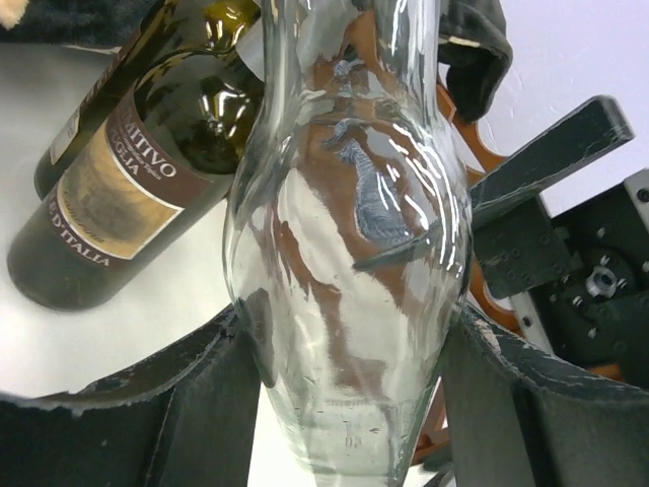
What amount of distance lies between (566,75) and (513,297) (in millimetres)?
629

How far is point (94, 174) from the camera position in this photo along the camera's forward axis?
240 millimetres

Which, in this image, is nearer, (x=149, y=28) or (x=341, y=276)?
(x=341, y=276)

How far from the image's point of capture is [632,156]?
624 millimetres

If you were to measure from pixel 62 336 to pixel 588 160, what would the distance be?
33.2cm

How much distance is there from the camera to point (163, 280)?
0.39m

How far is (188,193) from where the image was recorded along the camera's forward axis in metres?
0.24

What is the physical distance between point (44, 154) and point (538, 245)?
0.38 meters

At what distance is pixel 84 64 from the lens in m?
0.46

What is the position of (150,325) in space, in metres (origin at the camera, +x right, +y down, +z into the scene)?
(-0.138, 0.065, 0.361)

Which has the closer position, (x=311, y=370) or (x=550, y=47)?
(x=311, y=370)

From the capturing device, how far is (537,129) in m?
0.70

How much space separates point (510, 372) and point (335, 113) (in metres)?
0.07

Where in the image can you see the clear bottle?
(348, 264)

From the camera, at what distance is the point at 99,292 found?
30.5 cm

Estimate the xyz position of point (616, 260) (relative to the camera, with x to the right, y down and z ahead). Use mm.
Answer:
(126, 7, 178)

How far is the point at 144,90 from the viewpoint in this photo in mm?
220

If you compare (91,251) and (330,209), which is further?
(91,251)
